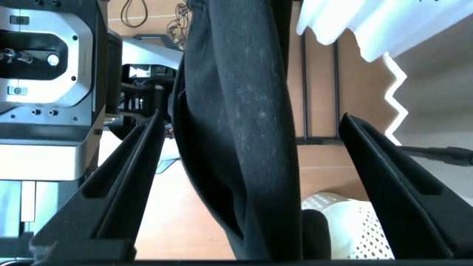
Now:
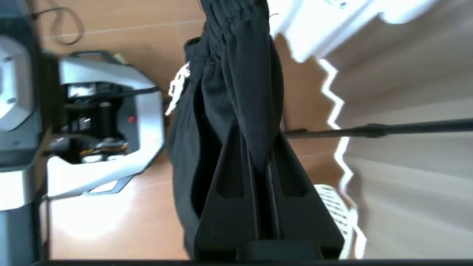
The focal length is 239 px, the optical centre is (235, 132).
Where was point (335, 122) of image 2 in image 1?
[393, 134]
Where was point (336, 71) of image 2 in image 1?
[406, 76]
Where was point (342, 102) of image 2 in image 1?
[406, 113]
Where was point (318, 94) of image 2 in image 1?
[381, 100]
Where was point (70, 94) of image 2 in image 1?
[130, 75]
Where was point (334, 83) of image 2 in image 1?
[399, 90]
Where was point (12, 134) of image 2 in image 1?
[72, 110]
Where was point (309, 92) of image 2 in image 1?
[372, 96]
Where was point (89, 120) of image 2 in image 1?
[142, 100]
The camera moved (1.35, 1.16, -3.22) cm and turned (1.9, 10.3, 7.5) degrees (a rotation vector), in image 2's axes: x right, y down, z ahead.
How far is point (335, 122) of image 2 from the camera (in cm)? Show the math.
Same point in image 1: (393, 134)
Lens distortion: small
Without the rotation = (393, 134) rotated by (-1.9, -10.3, -7.5) degrees = (337, 125)
Disparity in y = 125 - 122 = 3 px, too small to triangulate
Depth by eye ≈ 131.5 cm
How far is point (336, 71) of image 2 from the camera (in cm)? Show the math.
Same point in image 1: (406, 76)
Lens distortion: small
Without the rotation = (406, 76) rotated by (-1.9, -10.3, -7.5) degrees = (340, 72)
Disparity in x = 340 - 336 = 4 px, too small to triangulate
Depth by eye ≈ 131.7 cm
